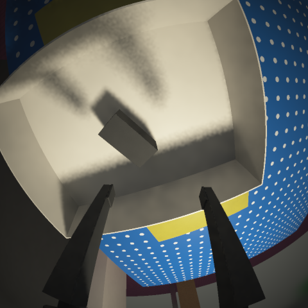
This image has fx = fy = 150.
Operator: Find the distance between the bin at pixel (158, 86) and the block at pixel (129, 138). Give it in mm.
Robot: 79
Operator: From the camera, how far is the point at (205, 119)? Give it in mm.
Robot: 205
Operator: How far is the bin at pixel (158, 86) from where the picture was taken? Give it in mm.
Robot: 182
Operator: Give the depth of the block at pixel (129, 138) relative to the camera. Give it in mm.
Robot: 176
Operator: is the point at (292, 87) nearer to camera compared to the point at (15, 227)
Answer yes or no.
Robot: Yes.
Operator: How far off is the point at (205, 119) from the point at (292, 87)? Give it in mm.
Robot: 222
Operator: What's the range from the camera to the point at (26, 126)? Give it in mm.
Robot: 176
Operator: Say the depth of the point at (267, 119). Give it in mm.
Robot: 214
